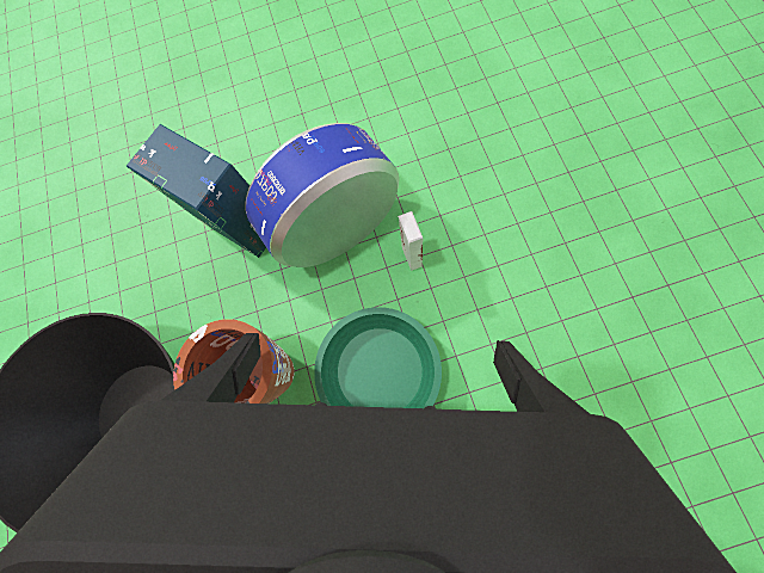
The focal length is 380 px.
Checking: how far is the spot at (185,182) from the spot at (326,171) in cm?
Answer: 7.4
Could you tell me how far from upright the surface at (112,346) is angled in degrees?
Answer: 29
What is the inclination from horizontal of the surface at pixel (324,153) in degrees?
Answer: 12
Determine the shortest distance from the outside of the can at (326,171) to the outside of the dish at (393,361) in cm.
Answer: 3.9
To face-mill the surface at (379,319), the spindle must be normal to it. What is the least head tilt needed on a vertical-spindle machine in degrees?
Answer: 64
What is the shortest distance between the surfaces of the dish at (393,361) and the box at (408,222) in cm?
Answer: 3.0
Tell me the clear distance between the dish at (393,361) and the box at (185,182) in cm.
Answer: 7.6
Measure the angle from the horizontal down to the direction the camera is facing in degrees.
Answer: 75
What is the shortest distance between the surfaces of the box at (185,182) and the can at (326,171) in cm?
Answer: 0.6
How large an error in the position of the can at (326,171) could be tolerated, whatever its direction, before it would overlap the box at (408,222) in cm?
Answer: 2.0
